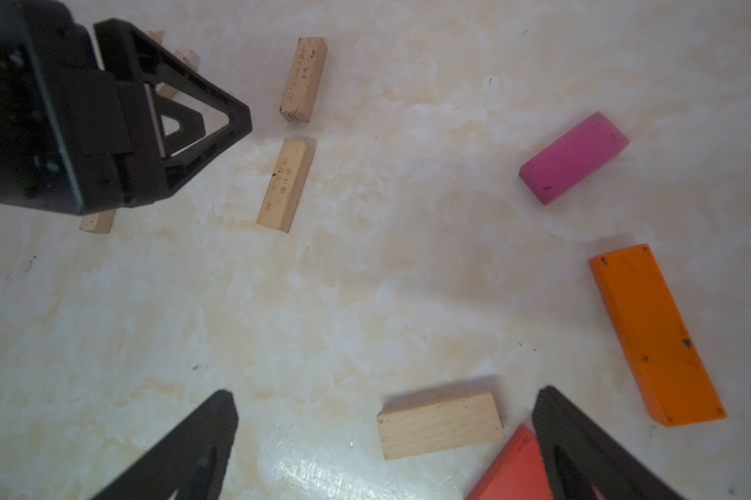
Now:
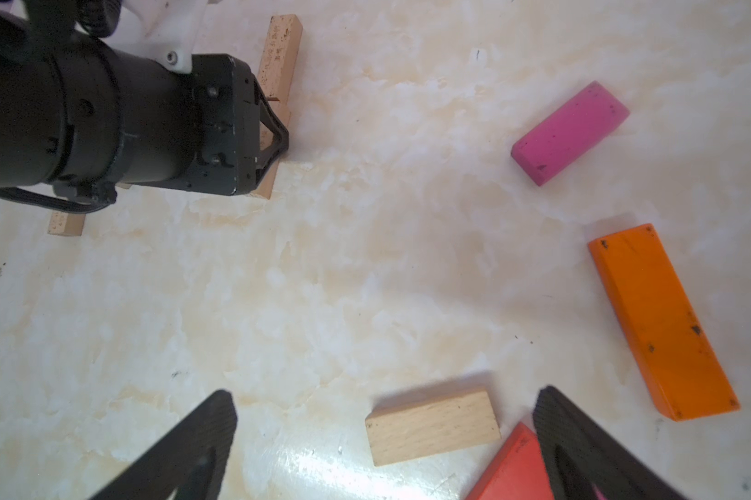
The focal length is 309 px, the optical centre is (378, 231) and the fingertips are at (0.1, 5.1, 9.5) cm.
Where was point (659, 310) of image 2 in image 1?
[653, 323]
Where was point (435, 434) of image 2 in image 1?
[442, 431]
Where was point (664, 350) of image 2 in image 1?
[657, 360]
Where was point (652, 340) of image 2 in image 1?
[646, 351]
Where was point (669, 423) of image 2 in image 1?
[661, 429]
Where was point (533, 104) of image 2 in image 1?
[540, 129]
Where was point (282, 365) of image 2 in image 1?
[298, 362]
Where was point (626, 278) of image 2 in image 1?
[624, 293]
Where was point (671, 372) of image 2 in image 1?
[664, 381]
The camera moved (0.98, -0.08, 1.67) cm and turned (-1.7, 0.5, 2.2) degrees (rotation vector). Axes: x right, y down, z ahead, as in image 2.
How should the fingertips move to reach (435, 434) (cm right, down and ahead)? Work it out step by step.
Match in image 1: (442, 431)
Lens distortion: small
Without the rotation = (442, 431) rotated by (1.7, -0.5, -2.2) degrees = (445, 415)
Parallax in y = 415 - 434 = -19 px
Pixels from centre = 415 - 231 = 184 px
Depth = (focal length * move down - pixels from centre * move ahead) / parallax = (309 * (-0.08) - 184 * 1.67) / (-19) = (-24.72 - 307.28) / (-19) = -332 / (-19) = 17.5 cm
Right of the camera ~ 3.2 cm
Down from the camera ~ 10.8 cm
Offset = (right, down, depth) - fingertips = (3.2, 10.8, 17.5) - (0.1, 5.1, 9.5) = (3.1, 5.7, 8.0) cm
Between the fingers? no
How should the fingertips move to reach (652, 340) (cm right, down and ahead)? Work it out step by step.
Match in image 1: (646, 351)
Lens distortion: small, but non-square pixels can throw off triangulation
Estimated depth ~ 16.0 cm
Right of the camera ~ 14.2 cm
Down from the camera ~ 5.3 cm
Offset = (right, down, depth) - fingertips = (14.2, 5.3, 16.0) - (0.1, 5.1, 9.5) = (14.1, 0.2, 6.5) cm
Between the fingers? no
